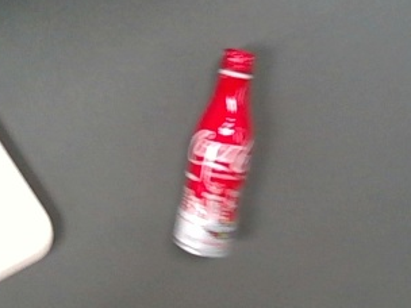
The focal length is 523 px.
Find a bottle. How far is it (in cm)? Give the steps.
Location: (219, 156)
Edges: (200, 257), (240, 49)
Span in the image = sqrt((240 - 200)^2 + (257 - 49)^2) = 212 px
True span ≈ 19.2 cm
Distance from the camera = focal length * true span / span in the image = 523 * 19.2 / 212 = 47.4 cm
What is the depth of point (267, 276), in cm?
54.2
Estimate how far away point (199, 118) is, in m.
0.499
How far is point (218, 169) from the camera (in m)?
0.466
